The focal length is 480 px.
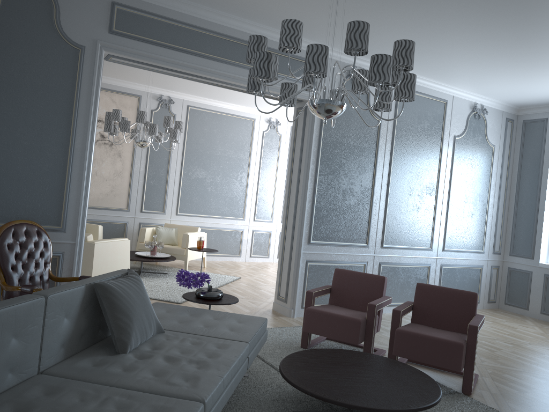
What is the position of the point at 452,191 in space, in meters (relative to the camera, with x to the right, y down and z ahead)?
(2.21, -0.07, 5.92)

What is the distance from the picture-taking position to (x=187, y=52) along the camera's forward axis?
4.09 m

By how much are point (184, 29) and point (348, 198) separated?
2352 mm

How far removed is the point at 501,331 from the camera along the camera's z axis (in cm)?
511

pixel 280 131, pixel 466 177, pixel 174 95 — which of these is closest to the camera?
pixel 466 177

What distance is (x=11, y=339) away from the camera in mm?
1737

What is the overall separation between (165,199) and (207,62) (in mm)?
3970

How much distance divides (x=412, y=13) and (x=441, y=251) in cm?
313

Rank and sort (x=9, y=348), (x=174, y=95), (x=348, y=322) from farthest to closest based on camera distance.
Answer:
(x=174, y=95), (x=348, y=322), (x=9, y=348)

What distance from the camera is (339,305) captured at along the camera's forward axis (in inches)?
157

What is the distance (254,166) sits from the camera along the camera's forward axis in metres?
8.60

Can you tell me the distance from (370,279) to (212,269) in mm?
3833

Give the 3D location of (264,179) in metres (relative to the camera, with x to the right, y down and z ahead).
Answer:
(-0.18, -0.32, 8.72)

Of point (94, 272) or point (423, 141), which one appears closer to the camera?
point (94, 272)

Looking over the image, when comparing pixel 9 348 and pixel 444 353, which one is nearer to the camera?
pixel 9 348

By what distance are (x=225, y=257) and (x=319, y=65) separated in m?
6.41

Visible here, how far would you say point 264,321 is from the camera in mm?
3057

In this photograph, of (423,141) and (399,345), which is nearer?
(399,345)

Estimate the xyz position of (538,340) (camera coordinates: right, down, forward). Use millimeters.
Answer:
(2701, 1467, 4873)

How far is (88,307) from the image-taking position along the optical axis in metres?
2.24

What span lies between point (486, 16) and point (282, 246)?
2782mm

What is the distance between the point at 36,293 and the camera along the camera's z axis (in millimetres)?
1922

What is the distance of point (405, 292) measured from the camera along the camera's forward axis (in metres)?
5.58
